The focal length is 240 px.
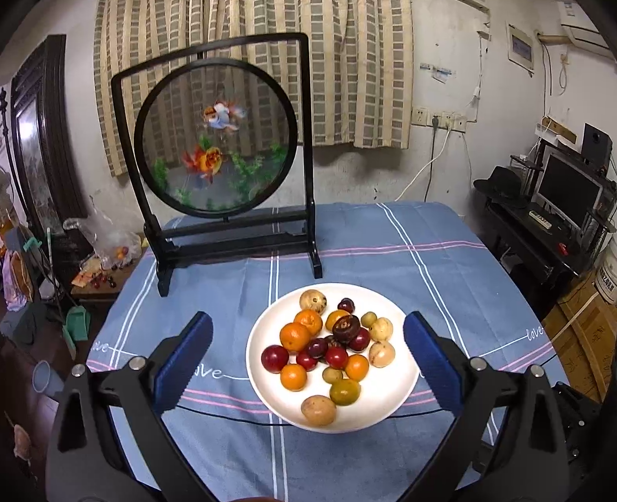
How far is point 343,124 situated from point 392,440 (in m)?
1.024

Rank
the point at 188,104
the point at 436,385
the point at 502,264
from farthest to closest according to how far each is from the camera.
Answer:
the point at 502,264 > the point at 188,104 > the point at 436,385

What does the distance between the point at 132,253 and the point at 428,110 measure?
159.3 cm

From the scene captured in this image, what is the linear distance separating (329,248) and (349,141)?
68.3 cm

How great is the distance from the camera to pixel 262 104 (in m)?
0.336

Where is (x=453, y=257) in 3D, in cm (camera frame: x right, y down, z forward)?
(32.8, 1.8, 47.8)

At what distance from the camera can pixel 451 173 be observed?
3.556ft

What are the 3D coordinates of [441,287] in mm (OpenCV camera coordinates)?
(263, 73, 422)

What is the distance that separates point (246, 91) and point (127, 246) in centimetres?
108.2

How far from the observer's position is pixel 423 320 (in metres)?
0.098

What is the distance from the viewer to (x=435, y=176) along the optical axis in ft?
3.611

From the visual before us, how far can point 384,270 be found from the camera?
1.553 feet

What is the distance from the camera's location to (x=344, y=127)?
2.973 ft

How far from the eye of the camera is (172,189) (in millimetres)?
393

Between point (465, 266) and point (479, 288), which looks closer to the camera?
point (479, 288)

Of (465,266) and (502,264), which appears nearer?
(465,266)

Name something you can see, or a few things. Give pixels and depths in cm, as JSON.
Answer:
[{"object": "white plate", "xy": [390, 406], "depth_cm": 25.2}, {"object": "black-framed round screen", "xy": [214, 138], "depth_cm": 35.6}]

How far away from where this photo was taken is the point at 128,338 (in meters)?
0.341
